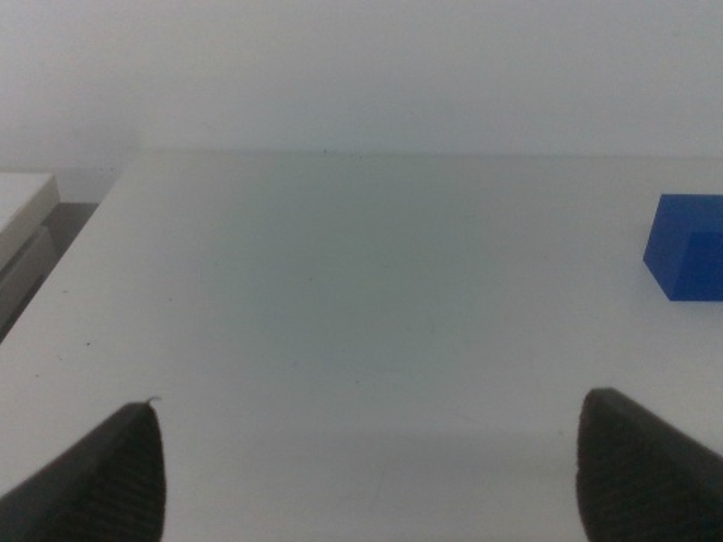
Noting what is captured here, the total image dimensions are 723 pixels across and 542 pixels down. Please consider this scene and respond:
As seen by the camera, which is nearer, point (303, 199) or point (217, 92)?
point (303, 199)

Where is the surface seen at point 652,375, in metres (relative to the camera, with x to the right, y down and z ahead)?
(0.157, 0.057, 0.373)

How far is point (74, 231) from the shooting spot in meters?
0.559

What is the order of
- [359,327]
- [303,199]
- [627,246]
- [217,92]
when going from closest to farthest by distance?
[359,327] < [627,246] < [303,199] < [217,92]

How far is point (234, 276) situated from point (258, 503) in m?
0.184

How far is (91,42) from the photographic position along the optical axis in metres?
0.561

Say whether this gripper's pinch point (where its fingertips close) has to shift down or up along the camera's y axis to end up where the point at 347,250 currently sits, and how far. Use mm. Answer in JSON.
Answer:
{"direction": "up", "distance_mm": 45}

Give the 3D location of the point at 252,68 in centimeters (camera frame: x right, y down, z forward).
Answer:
(-9.2, -17.0, 57.3)

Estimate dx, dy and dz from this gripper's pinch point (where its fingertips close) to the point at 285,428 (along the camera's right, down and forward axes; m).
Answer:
(-0.039, 0.046, 0.212)

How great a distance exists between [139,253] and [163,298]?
0.062 meters

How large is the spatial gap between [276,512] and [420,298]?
0.177 metres

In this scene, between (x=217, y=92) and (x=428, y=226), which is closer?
(x=428, y=226)

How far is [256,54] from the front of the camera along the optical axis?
22.35 inches

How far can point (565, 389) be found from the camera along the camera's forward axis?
0.362 m

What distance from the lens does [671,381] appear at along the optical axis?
37.0 cm

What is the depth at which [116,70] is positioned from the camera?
1.880 feet

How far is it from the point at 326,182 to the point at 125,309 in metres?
0.216

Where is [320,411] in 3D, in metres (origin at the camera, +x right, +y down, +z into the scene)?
(-0.021, 0.071, 0.343)

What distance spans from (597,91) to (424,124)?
0.488 ft

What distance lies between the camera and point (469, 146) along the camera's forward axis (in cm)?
61.4

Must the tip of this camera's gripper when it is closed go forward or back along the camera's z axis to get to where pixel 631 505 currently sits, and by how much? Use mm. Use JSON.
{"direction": "back", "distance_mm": 19}

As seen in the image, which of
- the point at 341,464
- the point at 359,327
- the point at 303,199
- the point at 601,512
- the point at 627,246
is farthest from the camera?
the point at 303,199

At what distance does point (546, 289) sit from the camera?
441 mm

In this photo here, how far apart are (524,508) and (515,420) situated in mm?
53

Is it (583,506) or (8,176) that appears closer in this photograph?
(583,506)

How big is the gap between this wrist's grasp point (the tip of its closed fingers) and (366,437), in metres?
0.215

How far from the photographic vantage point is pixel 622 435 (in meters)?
0.102
